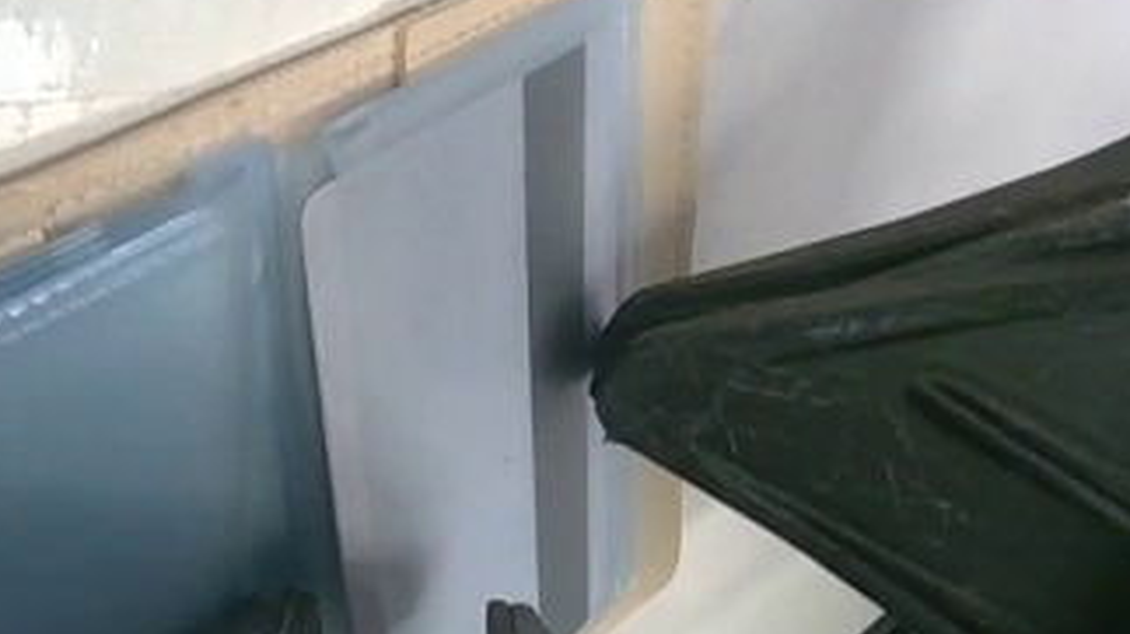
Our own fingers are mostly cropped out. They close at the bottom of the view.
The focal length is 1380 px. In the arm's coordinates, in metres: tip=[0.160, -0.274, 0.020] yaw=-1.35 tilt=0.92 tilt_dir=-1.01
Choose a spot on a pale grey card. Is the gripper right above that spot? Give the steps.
Pale grey card: pixel (425, 380)
Going straight down, the gripper lands at: (325, 575)
Gap right in the image ≈ 0.018 m
Gap up in the image ≈ 0.016 m
Image right, in the arm's axes = (cos(yaw), sin(yaw)) = (cos(-1.35), sin(-1.35)) = (0.219, -0.976)
Image up, in the arm's axes = (-sin(yaw), cos(yaw)) = (0.976, 0.219)
Move = gap right * image right + gap up * image up = 0.018 * (0.219, -0.976) + 0.016 * (0.976, 0.219) = (0.020, -0.014) m
New position = tip + move = (0.160, -0.274) + (0.020, -0.014) = (0.180, -0.288) m
Length of the move = sqrt(0.020^2 + (-0.014)^2) = 0.024 m
Lined up (within 0.02 m)? 0.024 >= 0.02, so no
